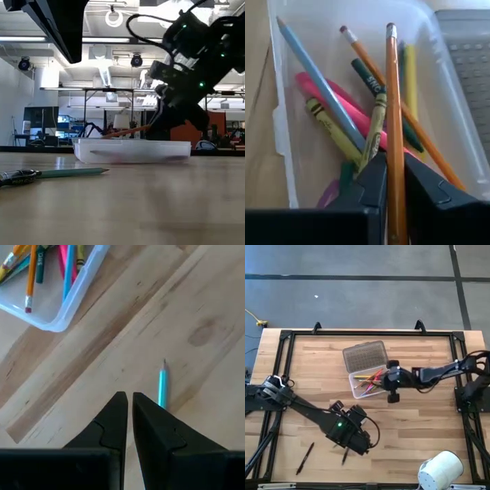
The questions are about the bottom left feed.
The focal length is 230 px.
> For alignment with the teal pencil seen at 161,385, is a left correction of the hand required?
nope
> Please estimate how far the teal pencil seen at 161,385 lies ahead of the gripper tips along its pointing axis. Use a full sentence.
The forward offset of the teal pencil seen at 161,385 from the gripper's fingertips along the gripper's axis is 11.1 centimetres.
